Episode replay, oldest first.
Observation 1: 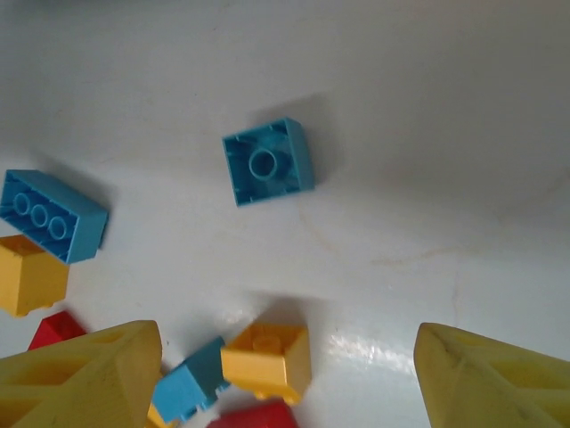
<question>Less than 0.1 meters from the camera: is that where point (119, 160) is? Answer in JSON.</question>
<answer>{"result": false}</answer>
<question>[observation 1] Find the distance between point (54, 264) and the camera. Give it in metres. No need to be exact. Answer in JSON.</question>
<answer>{"result_m": 0.22}</answer>
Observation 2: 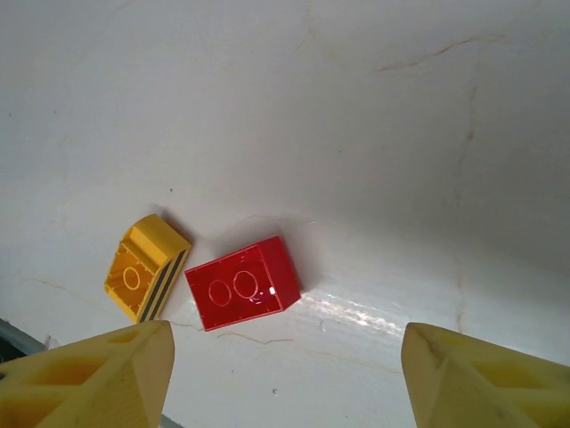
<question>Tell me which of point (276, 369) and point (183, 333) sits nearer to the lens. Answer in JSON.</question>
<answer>{"result": "point (276, 369)"}</answer>
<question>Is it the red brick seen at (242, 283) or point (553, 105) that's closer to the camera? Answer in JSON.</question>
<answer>{"result": "point (553, 105)"}</answer>
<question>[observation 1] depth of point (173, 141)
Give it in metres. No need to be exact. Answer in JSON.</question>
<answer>{"result_m": 0.19}</answer>
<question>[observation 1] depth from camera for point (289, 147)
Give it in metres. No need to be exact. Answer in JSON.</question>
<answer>{"result_m": 0.15}</answer>
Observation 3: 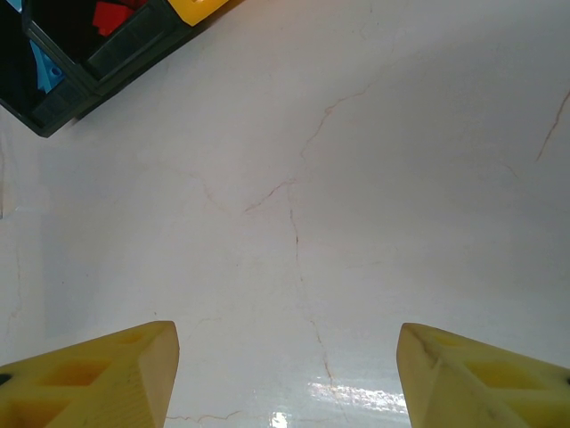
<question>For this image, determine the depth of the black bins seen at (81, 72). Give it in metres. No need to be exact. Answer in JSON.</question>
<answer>{"result_m": 0.28}</answer>
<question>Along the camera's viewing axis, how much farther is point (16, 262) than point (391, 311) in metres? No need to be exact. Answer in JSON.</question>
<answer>{"result_m": 0.31}</answer>
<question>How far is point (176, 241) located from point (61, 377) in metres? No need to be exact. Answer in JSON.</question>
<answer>{"result_m": 0.21}</answer>
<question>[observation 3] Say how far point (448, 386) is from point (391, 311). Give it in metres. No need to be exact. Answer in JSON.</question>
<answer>{"result_m": 0.11}</answer>
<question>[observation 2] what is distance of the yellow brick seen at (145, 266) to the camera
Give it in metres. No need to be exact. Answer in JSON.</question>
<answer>{"result_m": 0.19}</answer>
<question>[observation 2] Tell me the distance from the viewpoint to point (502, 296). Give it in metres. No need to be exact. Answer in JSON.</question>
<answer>{"result_m": 0.13}</answer>
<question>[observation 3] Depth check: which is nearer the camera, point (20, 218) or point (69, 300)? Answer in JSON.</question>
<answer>{"result": "point (69, 300)"}</answer>
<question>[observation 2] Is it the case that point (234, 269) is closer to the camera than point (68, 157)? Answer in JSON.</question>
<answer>{"result": true}</answer>
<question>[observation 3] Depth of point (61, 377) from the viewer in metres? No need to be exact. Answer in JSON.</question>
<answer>{"result_m": 0.07}</answer>
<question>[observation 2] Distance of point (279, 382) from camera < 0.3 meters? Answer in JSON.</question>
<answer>{"result": true}</answer>
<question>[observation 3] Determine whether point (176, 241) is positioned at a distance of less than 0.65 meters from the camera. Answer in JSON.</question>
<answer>{"result": true}</answer>
